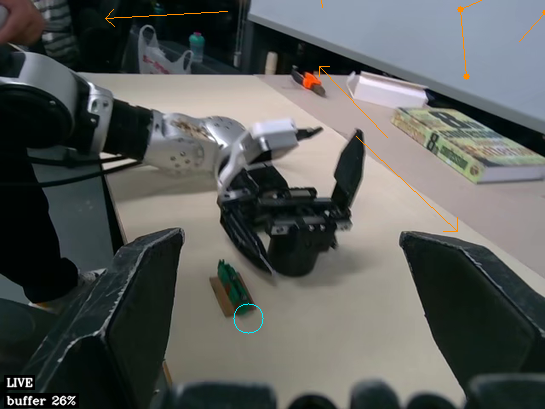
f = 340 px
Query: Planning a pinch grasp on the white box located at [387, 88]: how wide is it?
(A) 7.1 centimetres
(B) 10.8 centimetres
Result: A
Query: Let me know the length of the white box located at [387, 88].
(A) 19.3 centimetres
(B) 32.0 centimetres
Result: A
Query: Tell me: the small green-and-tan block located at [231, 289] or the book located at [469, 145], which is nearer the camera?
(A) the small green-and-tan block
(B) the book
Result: A
